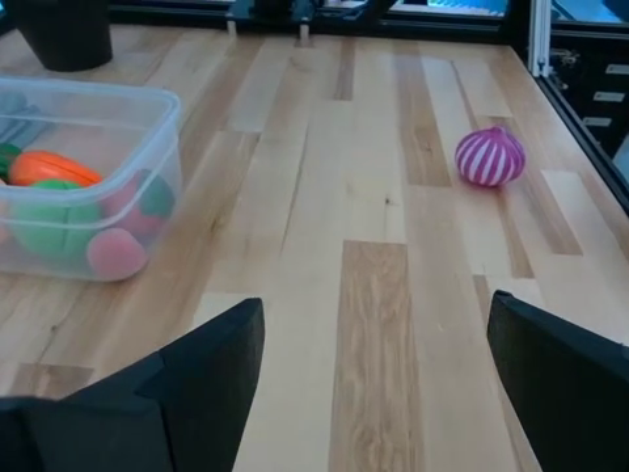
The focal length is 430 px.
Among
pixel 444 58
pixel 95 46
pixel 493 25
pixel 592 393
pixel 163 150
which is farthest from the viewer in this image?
pixel 493 25

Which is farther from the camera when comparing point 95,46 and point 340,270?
point 95,46

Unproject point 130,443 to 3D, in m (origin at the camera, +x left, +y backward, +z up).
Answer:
(0.022, -0.052, -0.025)

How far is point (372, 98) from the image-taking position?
19.16 inches

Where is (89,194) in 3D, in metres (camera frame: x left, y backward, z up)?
(0.111, -0.214, 0.020)

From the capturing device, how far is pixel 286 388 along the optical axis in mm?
229

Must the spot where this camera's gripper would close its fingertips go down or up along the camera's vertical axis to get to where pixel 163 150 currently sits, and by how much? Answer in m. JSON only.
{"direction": "up", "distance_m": 0.075}

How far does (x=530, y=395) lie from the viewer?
0.276 ft

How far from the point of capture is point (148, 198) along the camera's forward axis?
0.27 m

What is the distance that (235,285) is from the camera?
28.3cm

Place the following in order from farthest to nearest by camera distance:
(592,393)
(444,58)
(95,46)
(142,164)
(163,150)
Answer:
(444,58) → (95,46) → (163,150) → (142,164) → (592,393)

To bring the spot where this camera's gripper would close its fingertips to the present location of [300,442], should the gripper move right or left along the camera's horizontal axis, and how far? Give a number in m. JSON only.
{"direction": "left", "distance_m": 0.022}

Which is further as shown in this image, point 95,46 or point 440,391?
point 95,46

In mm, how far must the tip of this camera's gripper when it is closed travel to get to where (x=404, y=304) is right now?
169

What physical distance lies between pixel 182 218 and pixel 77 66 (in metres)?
0.33

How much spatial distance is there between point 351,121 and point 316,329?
26.3 centimetres

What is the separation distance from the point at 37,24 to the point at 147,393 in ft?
1.87

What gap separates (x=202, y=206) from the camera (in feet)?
1.12

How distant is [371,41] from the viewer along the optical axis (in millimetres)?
625

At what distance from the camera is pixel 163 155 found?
10.92 inches

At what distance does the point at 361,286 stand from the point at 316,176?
0.422 feet

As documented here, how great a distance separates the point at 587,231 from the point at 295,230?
23.0cm

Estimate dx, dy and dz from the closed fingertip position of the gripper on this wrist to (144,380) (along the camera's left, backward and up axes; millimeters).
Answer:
(41, 44, -2)

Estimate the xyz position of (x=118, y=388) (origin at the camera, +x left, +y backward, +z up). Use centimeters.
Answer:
(2.9, -6.3, -2.2)

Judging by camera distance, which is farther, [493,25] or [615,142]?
[615,142]

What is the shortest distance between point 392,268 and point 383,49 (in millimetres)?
425

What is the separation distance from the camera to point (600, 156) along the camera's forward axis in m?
0.40
